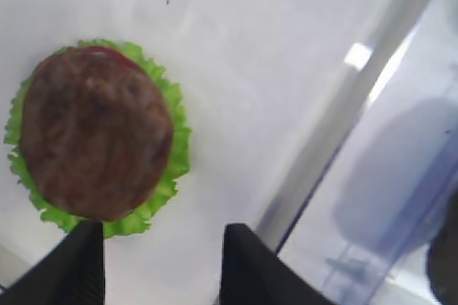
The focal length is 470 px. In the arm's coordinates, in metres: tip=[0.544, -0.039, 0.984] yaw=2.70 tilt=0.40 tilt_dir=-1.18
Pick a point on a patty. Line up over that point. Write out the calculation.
Patty: pixel (95, 139)
Spot straight below the gripper: (250, 162)
Offset right in the picture ≈ -0.083 m
Offset up in the picture ≈ 0.014 m
Picture right, in the arm's axes = (cos(yaw), sin(yaw)) = (cos(2.70), sin(2.70)) = (-0.904, 0.427)
Picture up, in the arm's axes = (-sin(yaw), cos(yaw)) = (-0.427, -0.904)
Move = offset right × picture right + offset up × picture up = -0.083 × (-0.904, 0.427) + 0.014 × (-0.427, -0.904) = (0.069, -0.048) m
Target = tip + move = (0.544, -0.039) + (0.069, -0.048) = (0.613, -0.087) m
Distance to move = √(0.069² + (-0.048)²) = 0.084 m
Lined up already (within 0.02 m)? 0.084 ≥ 0.02, so no
